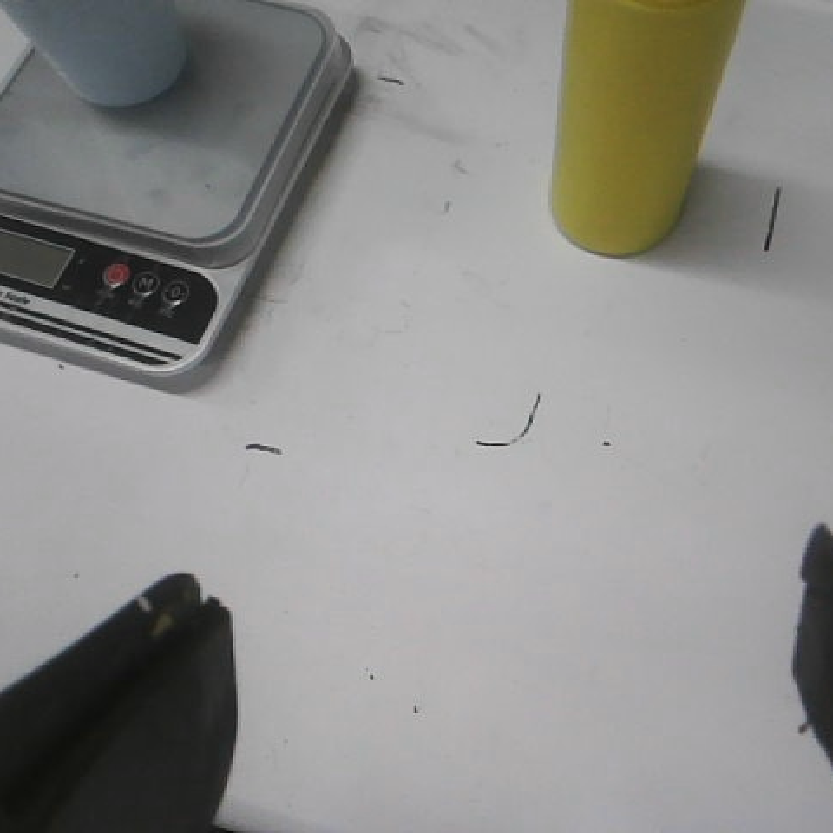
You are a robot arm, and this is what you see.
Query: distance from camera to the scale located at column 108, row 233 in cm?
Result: ~38.3 cm
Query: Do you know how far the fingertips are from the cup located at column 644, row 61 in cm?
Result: ~23.5 cm
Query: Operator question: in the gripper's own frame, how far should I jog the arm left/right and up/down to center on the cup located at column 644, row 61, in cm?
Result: Right: 4.8 cm, up: 7.5 cm
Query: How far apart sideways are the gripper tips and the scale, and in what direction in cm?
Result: Left: 17.6 cm
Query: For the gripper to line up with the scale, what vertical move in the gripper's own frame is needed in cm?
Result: Up: 0.4 cm
